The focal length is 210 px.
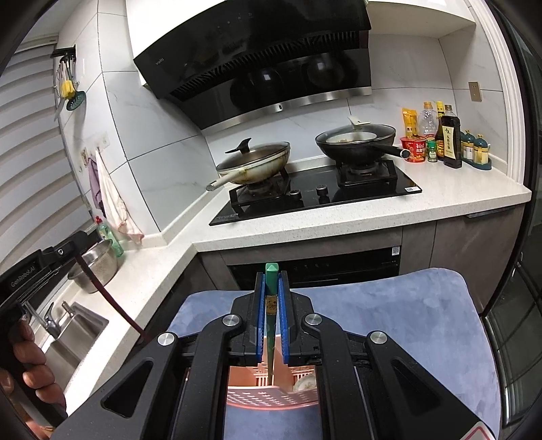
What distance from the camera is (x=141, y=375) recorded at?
4.4 centimetres

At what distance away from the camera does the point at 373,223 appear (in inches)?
20.46

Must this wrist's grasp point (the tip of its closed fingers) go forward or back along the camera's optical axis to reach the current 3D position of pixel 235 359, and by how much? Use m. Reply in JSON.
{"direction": "back", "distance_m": 0.068}

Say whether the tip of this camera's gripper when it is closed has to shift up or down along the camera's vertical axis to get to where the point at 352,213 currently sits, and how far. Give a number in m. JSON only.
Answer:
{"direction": "up", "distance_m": 0.078}

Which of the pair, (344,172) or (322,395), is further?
(344,172)

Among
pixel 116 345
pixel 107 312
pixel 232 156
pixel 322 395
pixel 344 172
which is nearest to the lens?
pixel 322 395

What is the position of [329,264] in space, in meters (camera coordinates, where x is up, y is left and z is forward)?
(-0.116, -0.179, 0.639)

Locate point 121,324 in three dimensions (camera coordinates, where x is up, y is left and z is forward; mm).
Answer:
(-253, 396, 403)

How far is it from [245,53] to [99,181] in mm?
735

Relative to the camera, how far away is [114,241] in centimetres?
78.2

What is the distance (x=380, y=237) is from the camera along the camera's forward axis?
0.548m

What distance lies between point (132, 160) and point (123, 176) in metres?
0.075

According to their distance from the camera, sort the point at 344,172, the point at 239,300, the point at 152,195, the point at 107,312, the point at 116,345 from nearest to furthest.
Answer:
the point at 239,300 → the point at 116,345 → the point at 107,312 → the point at 152,195 → the point at 344,172

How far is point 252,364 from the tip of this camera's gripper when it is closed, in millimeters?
69

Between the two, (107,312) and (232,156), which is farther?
(232,156)

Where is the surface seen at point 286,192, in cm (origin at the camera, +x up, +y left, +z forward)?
(14.2, -5.7, 83.0)

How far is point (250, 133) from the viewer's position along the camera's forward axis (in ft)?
3.369

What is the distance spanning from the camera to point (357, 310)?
0.355 meters

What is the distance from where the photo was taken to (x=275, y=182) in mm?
863

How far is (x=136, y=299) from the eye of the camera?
485 mm

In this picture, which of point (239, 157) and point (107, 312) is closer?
point (107, 312)

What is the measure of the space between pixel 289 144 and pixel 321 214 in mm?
364

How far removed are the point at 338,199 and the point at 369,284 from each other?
32.0 cm

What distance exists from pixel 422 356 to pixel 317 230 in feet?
1.360

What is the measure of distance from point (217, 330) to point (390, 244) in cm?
61.2

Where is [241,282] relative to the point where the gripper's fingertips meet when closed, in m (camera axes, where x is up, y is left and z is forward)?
(-0.171, 0.117, 0.638)

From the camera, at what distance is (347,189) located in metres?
0.689
